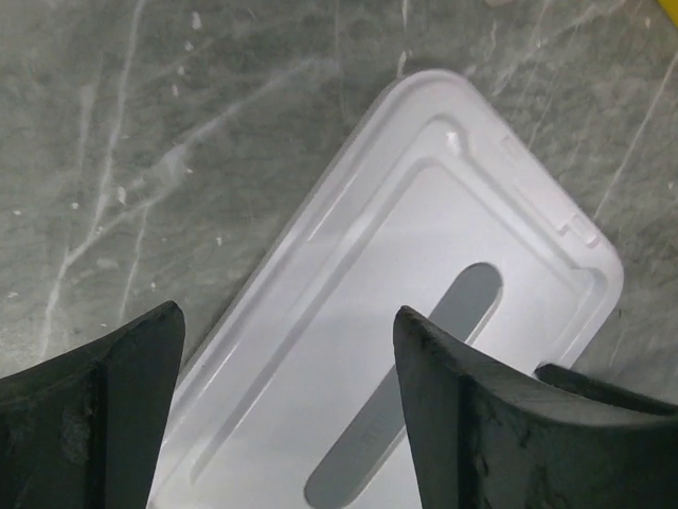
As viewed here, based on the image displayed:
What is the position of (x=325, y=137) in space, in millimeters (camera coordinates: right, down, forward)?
(-7, -58, 228)

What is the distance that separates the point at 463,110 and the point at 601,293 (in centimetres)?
16.7

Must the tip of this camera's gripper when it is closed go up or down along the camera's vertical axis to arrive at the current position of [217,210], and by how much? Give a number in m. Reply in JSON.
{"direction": "up", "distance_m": 0.040}

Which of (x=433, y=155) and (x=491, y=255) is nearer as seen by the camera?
(x=433, y=155)

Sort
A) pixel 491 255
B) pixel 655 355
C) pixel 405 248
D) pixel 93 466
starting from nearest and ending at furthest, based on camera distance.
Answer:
pixel 93 466 → pixel 405 248 → pixel 491 255 → pixel 655 355

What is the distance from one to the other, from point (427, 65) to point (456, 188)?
0.068 metres

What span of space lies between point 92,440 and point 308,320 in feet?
0.556

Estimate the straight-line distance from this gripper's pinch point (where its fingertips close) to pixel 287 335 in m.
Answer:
0.102

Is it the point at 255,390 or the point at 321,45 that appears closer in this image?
the point at 321,45

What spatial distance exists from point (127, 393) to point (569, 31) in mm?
288

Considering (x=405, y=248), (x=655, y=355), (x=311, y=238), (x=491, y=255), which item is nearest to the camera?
(x=311, y=238)

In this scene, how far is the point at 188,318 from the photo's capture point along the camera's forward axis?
224mm

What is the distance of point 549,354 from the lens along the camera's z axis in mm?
320

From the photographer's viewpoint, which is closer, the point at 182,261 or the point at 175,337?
the point at 175,337

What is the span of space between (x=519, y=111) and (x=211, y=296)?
19.8 centimetres

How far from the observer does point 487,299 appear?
29.0cm

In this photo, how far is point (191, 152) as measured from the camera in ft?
0.675

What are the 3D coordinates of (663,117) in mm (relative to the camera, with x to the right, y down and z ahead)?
(208, -88, 307)

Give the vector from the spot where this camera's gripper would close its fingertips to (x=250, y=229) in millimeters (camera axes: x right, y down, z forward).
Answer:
(-27, -31, 76)

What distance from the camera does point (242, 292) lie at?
231 millimetres

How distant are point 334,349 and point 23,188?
0.172 m

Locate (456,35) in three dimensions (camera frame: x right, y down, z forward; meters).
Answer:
(0.060, -0.113, 0.240)

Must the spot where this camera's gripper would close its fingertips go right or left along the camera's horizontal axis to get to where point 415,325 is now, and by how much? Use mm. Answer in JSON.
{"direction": "right", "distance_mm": 37}

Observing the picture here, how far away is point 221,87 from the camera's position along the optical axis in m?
0.204

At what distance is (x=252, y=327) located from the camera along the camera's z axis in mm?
238

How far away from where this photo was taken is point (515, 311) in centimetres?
30.1

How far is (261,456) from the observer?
259 millimetres
